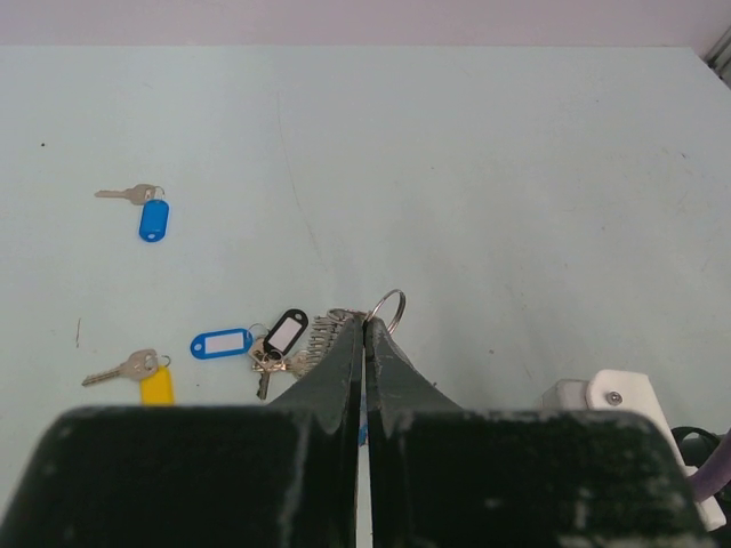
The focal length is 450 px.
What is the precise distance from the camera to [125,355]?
0.342 meters

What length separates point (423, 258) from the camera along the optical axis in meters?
0.428

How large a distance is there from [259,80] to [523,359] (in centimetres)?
43.1

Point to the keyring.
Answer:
(388, 309)

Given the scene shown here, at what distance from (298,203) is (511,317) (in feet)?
0.756

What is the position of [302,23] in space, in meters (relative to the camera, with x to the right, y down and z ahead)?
(-0.084, -0.317, 0.552)

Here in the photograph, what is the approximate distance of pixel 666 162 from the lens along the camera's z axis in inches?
21.86

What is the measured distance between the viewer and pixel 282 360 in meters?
0.353

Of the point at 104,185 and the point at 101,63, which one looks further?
the point at 101,63

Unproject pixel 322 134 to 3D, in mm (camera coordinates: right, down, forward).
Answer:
(-52, -160, 498)

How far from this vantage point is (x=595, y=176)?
0.523 metres

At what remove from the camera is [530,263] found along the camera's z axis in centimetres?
44.2

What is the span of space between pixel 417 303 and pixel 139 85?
399mm

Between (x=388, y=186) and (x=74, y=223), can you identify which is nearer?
(x=74, y=223)

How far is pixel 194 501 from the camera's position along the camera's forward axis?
3.1cm

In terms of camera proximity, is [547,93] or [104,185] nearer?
[104,185]

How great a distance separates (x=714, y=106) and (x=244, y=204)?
67.3cm

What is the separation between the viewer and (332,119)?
0.514 metres
